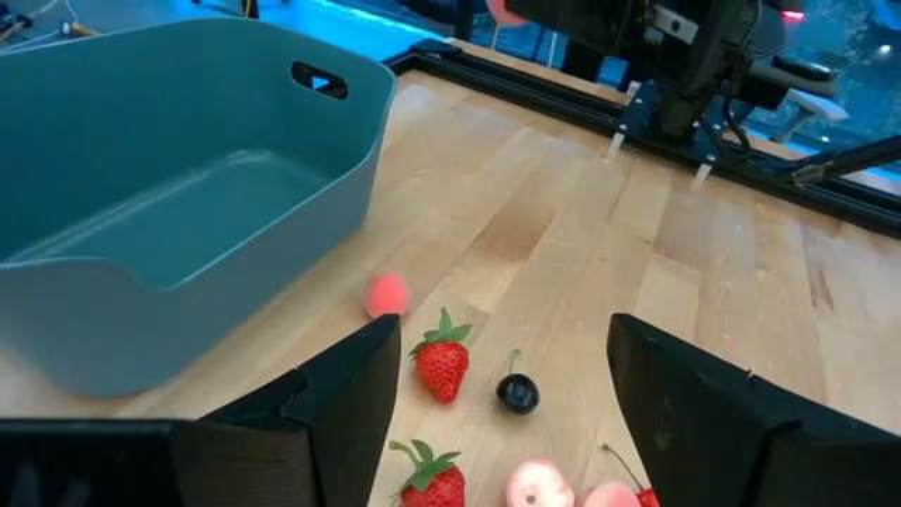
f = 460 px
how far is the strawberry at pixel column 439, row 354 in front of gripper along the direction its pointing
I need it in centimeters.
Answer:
13.7 cm.
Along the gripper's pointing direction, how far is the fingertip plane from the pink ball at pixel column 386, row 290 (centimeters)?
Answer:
18.3 cm.
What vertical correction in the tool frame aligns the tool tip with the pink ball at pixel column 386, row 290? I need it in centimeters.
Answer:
6.9 cm down.
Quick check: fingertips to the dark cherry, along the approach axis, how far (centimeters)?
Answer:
12.8 cm.
